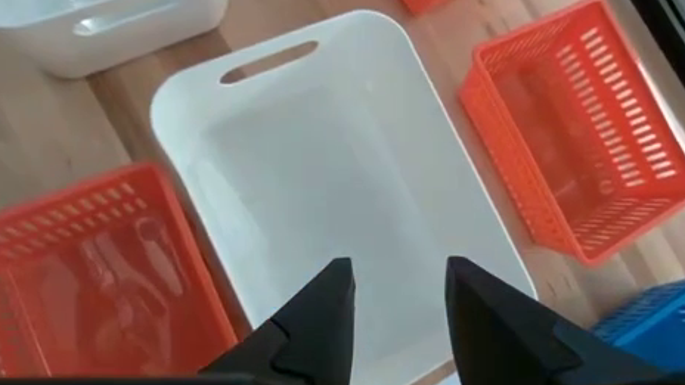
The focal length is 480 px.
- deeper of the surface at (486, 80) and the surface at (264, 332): the surface at (486, 80)
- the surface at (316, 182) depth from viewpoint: 31.7 cm
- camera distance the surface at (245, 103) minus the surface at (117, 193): 4.7 cm
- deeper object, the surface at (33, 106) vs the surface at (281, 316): the surface at (33, 106)
